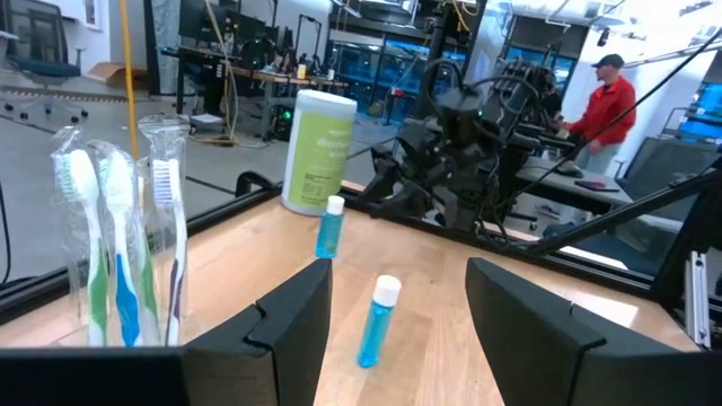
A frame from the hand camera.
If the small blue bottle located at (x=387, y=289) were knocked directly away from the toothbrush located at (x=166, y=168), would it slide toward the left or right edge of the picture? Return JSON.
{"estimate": "right"}
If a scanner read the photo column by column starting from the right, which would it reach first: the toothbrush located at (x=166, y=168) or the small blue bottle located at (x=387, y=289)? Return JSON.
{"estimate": "the small blue bottle"}
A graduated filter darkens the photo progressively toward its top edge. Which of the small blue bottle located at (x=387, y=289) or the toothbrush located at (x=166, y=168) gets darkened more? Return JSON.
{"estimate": "the toothbrush"}
